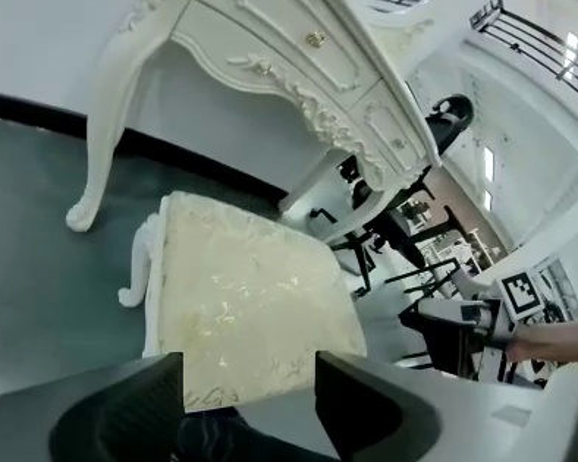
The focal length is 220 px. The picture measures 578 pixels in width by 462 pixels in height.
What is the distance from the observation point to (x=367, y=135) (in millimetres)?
596

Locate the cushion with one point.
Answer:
(248, 307)

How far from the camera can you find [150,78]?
1.969 feet

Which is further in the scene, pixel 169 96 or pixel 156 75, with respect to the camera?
pixel 169 96

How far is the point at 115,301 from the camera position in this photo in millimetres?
457

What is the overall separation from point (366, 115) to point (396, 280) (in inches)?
80.67

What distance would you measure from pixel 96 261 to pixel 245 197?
80.5 centimetres

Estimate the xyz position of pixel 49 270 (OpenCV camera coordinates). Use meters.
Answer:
(-0.601, 0.087, 0.361)

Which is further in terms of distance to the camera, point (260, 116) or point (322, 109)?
point (260, 116)

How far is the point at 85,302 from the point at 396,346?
1.979 m

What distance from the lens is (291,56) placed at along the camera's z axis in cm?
36.3

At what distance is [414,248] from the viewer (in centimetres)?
122.7

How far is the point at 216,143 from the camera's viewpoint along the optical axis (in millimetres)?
913

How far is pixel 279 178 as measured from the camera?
47.83 inches

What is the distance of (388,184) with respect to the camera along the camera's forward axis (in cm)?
77.3

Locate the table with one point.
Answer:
[276, 11]

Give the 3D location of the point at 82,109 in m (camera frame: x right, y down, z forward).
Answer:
(-0.722, -0.475, 0.555)

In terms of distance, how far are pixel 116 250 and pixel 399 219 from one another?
54.37 inches

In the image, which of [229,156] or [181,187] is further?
[229,156]
